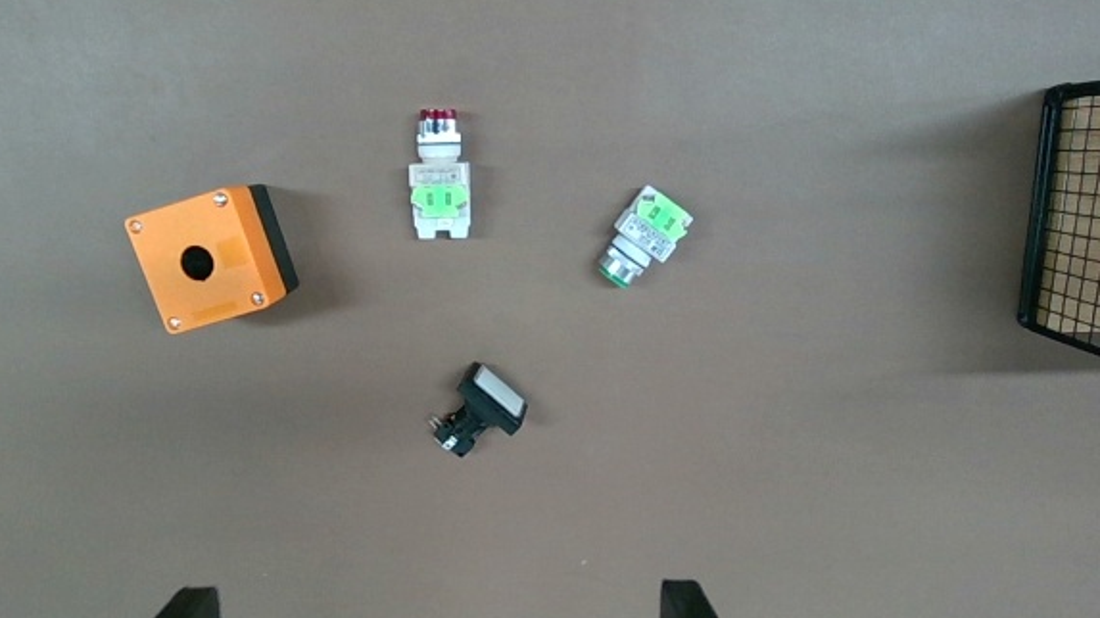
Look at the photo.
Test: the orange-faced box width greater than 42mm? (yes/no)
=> yes
